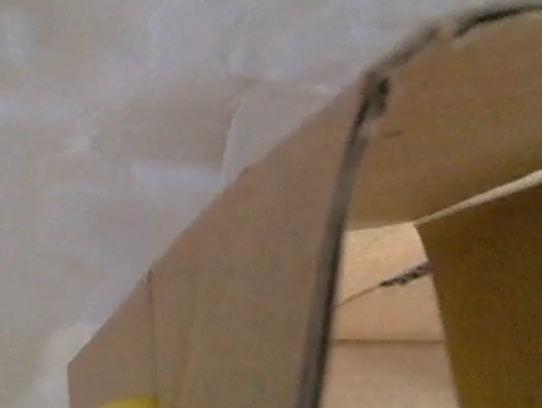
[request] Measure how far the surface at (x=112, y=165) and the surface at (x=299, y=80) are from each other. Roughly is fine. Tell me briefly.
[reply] About 66 millimeters, straight-line.
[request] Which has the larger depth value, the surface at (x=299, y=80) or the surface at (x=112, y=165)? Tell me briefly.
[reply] The more distant is the surface at (x=299, y=80).
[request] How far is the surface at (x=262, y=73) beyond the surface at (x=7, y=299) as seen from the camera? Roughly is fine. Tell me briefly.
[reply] 41 millimeters farther.
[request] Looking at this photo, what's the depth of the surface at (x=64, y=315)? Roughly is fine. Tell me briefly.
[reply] Its depth is about 178 millimeters.
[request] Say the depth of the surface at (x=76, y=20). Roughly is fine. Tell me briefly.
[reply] The camera is 194 millimeters from the surface at (x=76, y=20).
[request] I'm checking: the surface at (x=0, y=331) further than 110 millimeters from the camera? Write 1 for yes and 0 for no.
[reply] 1
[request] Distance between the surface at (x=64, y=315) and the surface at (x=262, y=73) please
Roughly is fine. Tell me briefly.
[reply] Estimated: 94 millimeters.
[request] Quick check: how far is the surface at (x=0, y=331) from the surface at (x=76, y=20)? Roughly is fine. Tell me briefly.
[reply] Estimated: 90 millimeters.
